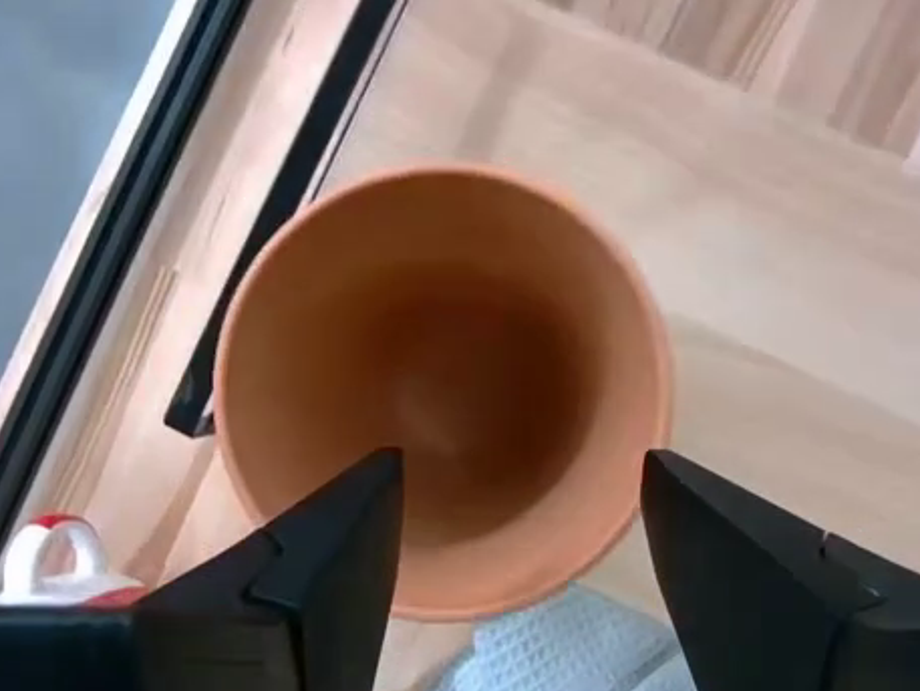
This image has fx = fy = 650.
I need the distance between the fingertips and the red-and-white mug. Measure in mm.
315 mm
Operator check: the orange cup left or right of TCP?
left
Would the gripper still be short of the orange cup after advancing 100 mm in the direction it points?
nope
